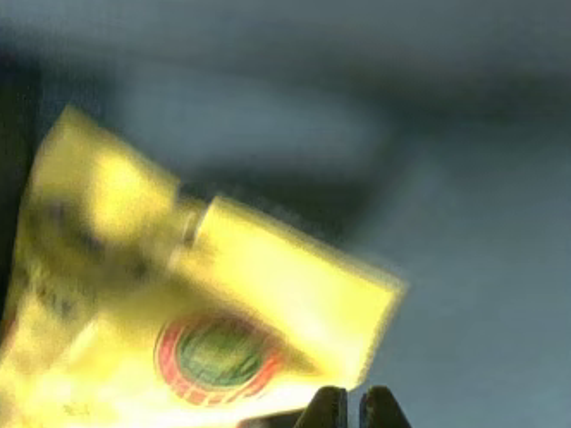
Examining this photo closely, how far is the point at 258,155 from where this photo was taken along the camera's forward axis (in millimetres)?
186

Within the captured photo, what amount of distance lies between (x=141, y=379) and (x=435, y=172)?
0.110 meters

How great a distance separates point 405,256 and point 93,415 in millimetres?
105

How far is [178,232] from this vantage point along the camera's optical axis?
0.545 ft

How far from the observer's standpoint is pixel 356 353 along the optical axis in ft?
0.496

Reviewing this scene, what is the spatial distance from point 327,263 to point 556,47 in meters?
0.080

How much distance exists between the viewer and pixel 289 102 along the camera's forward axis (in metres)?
0.184

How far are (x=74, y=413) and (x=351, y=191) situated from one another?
102 mm

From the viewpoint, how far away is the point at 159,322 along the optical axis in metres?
0.148

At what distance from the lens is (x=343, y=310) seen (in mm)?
152

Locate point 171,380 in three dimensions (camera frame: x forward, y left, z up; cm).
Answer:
(14.4, 2.8, -4.2)

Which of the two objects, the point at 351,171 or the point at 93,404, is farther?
the point at 351,171

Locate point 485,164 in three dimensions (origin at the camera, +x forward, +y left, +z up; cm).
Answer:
(18.3, -6.8, 1.7)

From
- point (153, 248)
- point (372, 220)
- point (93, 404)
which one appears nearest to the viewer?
point (93, 404)

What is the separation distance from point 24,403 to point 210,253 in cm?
5.8

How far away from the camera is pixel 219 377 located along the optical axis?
0.472 feet

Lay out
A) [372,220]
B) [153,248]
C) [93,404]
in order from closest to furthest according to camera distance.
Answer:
[93,404] → [153,248] → [372,220]

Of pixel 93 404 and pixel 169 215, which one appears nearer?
pixel 93 404

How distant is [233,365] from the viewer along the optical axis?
14.5 cm

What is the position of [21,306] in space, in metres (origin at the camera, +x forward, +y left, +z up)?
(0.156, 0.069, -0.025)

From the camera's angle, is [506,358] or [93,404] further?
[506,358]

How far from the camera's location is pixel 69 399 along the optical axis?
0.145 metres
